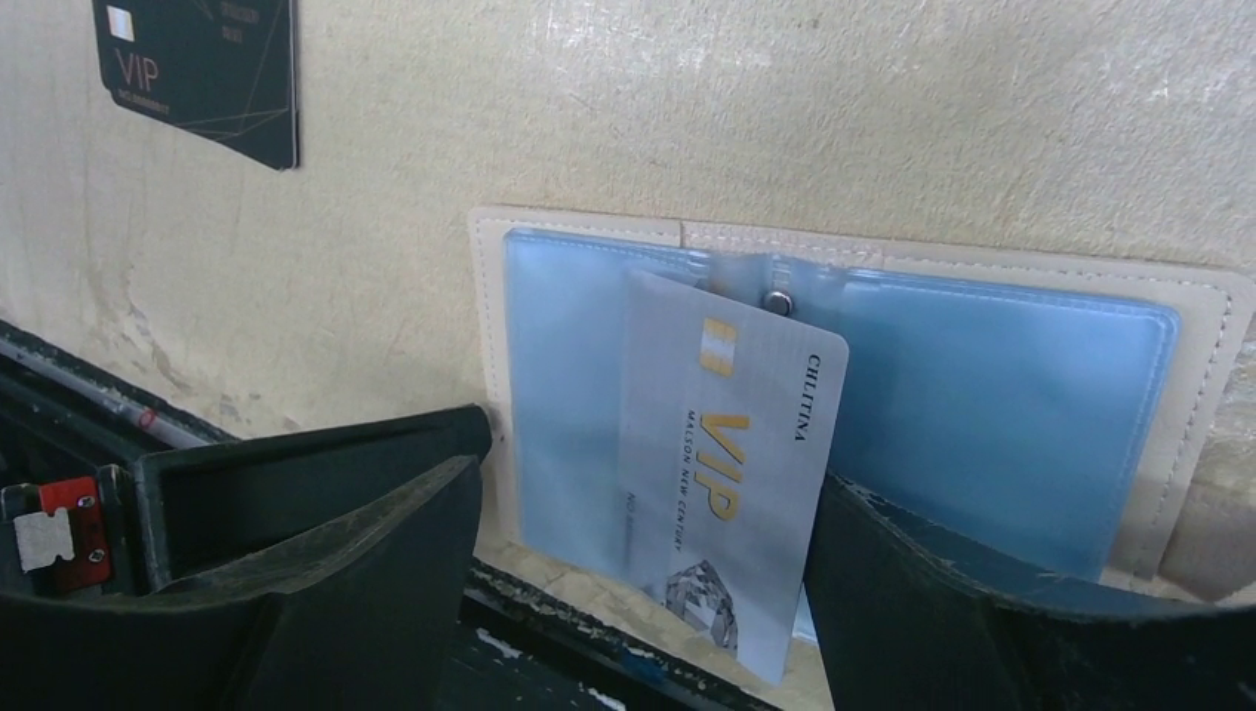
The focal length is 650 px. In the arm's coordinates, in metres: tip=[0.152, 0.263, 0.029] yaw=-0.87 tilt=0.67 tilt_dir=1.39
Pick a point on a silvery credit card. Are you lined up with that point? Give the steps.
Silvery credit card: at (735, 371)
Where the gripper would land if lowered straight down: (649, 461)
Offset right in the picture ≈ 0.023 m
Offset up in the picture ≈ 0.029 m
Picture right, in the arm's axes = (cos(yaw), sin(yaw)) = (cos(-0.87), sin(-0.87)) = (0.645, -0.764)
Picture up, in the arm's axes = (-sin(yaw), cos(yaw)) = (0.764, 0.645)
Move = offset right × picture right + offset up × picture up = 0.023 × (0.645, -0.764) + 0.029 × (0.764, 0.645) = (0.037, 0.001) m
Target = tip + move = (0.152, 0.263) + (0.037, 0.001) = (0.189, 0.264) m
Distance to move = √(0.037² + 0.001²) = 0.037 m
Lined up (within 0.02 m)? 0.037 ≥ 0.02, so no
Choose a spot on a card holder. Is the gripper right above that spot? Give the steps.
Card holder: at (1004, 376)
Where the gripper would land if lowered straight down: (649, 461)
Offset right in the picture ≈ 0.073 m
Offset up in the picture ≈ 0.029 m
Picture right, in the arm's axes = (cos(yaw), sin(yaw)) = (cos(-0.87), sin(-0.87)) = (0.645, -0.764)
Picture up, in the arm's axes = (-sin(yaw), cos(yaw)) = (0.764, 0.645)
Move = offset right × picture right + offset up × picture up = 0.073 × (0.645, -0.764) + 0.029 × (0.764, 0.645) = (0.069, -0.037) m
Target = tip + move = (0.152, 0.263) + (0.069, -0.037) = (0.221, 0.226) m
Distance to move = √(0.069² + (-0.037)²) = 0.078 m
Lined up (within 0.02 m)? 0.078 ≥ 0.02, so no
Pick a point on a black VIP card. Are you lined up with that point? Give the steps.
Black VIP card: at (197, 65)
Where the gripper would land if lowered straight down: (649, 461)
Offset right in the picture ≈ -0.153 m
Offset up in the picture ≈ 0.098 m
Picture right, in the arm's axes = (cos(yaw), sin(yaw)) = (cos(-0.87), sin(-0.87)) = (0.645, -0.764)
Picture up, in the arm's axes = (-sin(yaw), cos(yaw)) = (0.764, 0.645)
Move = offset right × picture right + offset up × picture up = -0.153 × (0.645, -0.764) + 0.098 × (0.764, 0.645) = (-0.024, 0.180) m
Target = tip + move = (0.152, 0.263) + (-0.024, 0.180) = (0.128, 0.443) m
Distance to move = √((-0.024)² + 0.180²) = 0.182 m
Lined up (within 0.02 m)? 0.182 ≥ 0.02, so no
